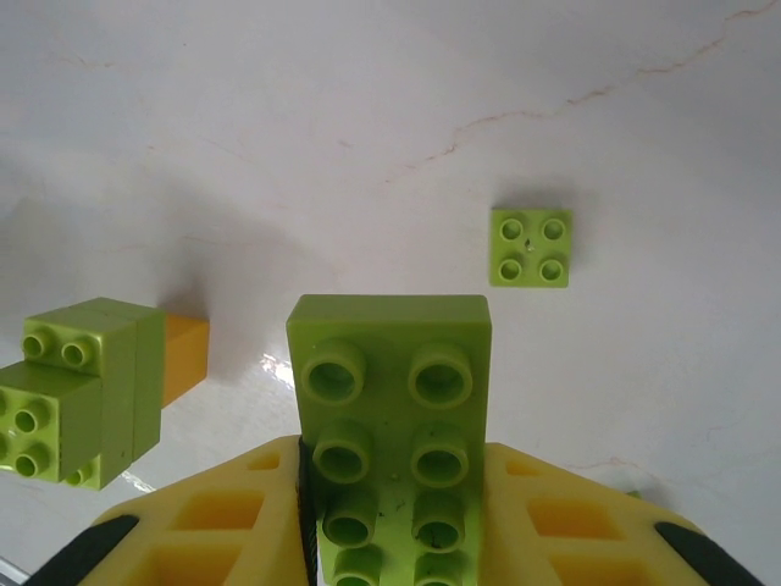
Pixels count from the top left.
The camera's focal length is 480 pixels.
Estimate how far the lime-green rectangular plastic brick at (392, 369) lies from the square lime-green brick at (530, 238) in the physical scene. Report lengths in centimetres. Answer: 13.2
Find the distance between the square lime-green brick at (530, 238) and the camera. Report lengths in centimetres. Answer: 19.2
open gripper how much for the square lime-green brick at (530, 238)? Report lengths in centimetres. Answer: 3.1
